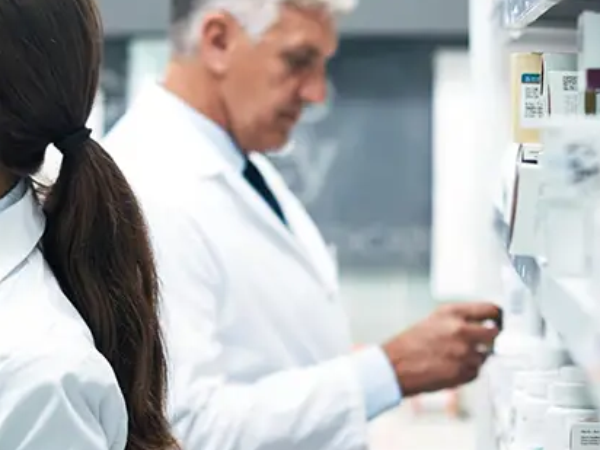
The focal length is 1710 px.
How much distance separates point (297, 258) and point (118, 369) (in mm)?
1103

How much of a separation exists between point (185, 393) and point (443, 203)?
2.15 m

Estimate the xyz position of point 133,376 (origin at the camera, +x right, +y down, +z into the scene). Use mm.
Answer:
(-220, 200, 2243)

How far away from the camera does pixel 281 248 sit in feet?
10.7

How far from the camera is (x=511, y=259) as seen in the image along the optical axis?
2173 mm

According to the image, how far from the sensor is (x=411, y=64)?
5014mm

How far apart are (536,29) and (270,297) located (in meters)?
0.88

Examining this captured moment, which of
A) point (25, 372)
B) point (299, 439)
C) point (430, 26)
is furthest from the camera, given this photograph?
point (430, 26)

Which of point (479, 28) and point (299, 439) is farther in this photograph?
point (479, 28)

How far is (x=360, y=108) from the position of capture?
5.01 m

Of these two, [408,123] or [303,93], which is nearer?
[303,93]

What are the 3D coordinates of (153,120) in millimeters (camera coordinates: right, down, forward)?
(-284, -204, 3311)

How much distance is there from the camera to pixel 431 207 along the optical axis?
16.4 feet

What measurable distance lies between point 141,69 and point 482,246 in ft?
5.01

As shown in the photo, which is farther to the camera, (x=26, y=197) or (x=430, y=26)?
(x=430, y=26)

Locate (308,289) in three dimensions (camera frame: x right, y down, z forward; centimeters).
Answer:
(1, 12, 329)

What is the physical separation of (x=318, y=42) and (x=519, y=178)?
4.45 feet

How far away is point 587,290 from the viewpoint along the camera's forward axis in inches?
58.5

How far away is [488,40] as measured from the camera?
3351mm

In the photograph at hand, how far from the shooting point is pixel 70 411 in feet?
6.52

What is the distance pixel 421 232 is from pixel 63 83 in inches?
114

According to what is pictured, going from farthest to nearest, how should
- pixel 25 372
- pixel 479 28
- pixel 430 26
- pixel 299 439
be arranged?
pixel 430 26 → pixel 479 28 → pixel 299 439 → pixel 25 372

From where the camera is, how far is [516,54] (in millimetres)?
2292
